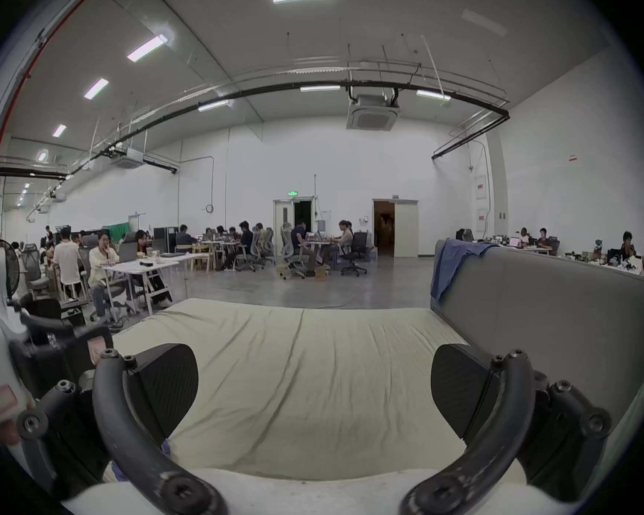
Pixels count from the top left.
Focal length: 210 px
For the surface at <490, 239> versus the surface at <397, 105>, the deeper object is the surface at <490, 239>.
The range from the camera to the surface at <260, 140> is 22.8 feet.
A string stretched from the surface at <269, 102> to the surface at <260, 140> would measure 5.4 feet.
Between the surface at <269, 102> and the surface at <381, 396>, the one more in the foreground is the surface at <381, 396>.
The estimated depth of the surface at <226, 215> from the camera is 24.2 feet.
The photo places the surface at <258, 258> at a depth of 17.0 feet.
In the real scene, the surface at <490, 239> and the surface at <397, 105> are separated by 13.3 feet, point to point.
